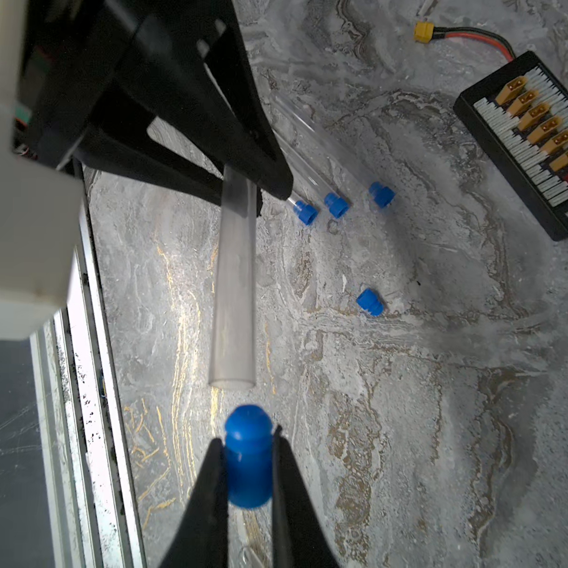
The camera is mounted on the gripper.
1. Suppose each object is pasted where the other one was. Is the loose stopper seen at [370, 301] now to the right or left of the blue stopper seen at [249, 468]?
left
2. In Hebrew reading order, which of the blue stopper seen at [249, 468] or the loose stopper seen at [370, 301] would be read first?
the loose stopper
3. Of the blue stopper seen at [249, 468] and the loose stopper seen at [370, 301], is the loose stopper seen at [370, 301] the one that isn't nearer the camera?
yes
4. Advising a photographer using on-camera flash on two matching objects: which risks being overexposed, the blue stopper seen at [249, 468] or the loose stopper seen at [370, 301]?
the blue stopper
